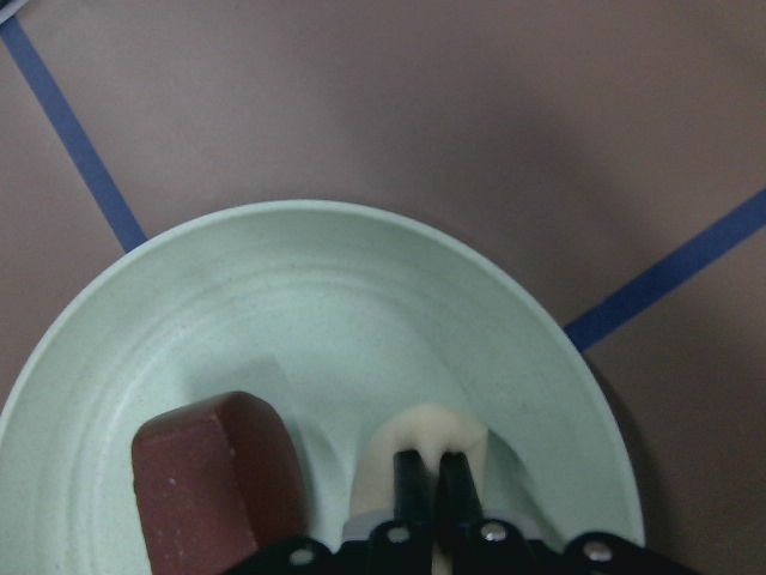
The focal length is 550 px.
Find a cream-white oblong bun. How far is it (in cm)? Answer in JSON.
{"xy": [425, 427], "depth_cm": 16.3}
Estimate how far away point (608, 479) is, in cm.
15.1
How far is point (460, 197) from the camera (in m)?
0.192
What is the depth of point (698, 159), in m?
0.182
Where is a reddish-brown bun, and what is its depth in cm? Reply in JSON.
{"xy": [214, 468], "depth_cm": 14.4}
